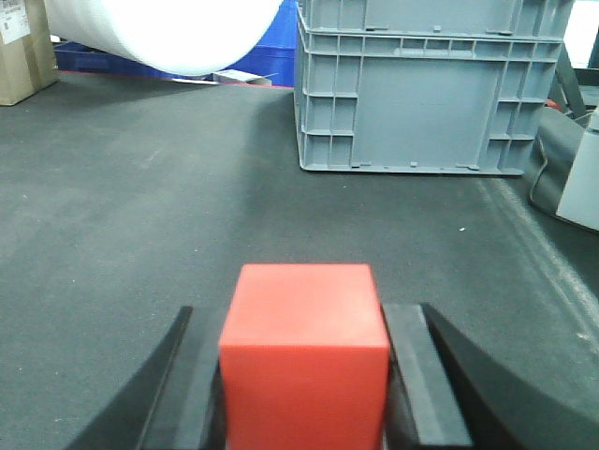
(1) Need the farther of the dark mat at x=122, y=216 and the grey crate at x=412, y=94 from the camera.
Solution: grey crate
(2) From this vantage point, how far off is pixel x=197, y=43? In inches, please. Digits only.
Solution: 47.9
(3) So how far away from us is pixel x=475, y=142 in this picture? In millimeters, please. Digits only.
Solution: 782
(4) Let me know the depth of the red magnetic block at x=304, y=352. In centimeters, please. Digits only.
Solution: 8.8
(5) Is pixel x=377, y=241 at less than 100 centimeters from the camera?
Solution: Yes.
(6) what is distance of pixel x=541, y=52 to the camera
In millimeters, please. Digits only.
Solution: 723
